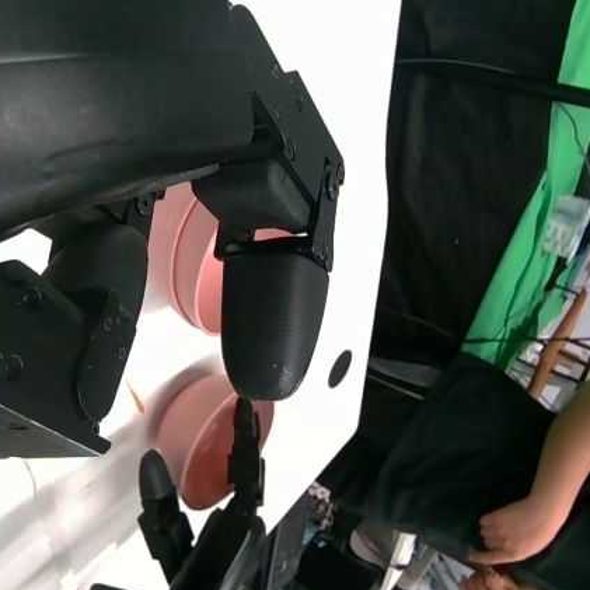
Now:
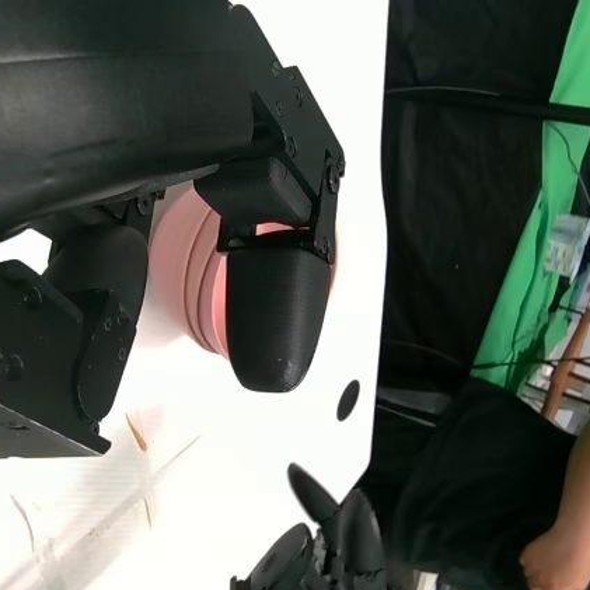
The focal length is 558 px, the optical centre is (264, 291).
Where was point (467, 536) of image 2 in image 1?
[446, 502]
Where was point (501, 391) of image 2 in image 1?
[489, 367]
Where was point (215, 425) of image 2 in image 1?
hidden
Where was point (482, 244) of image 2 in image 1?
[483, 222]
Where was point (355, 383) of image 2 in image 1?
[347, 353]
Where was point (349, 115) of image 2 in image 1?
[357, 92]
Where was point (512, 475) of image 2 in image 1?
[493, 447]
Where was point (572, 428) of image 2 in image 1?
[557, 403]
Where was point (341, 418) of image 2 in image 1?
[331, 385]
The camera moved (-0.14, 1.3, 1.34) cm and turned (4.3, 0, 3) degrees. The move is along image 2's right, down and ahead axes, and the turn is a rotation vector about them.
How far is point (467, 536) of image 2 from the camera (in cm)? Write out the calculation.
Same point in image 1: (446, 502)
Lens distortion: small
Corrected for the turn = (446, 502) rotated by (-4.3, 0, -3) degrees = (464, 541)
Disparity in y = 541 − 536 = 5 px, too small to triangulate
Estimated depth ≈ 92.2 cm
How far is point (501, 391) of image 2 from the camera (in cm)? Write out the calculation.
Same point in image 1: (489, 367)
Lens distortion: small
Corrected for the turn = (489, 367) rotated by (-4.3, 0, -3) degrees = (497, 398)
Disparity in y = 398 − 391 = 7 px, too small to triangulate
Estimated depth ≈ 100.9 cm
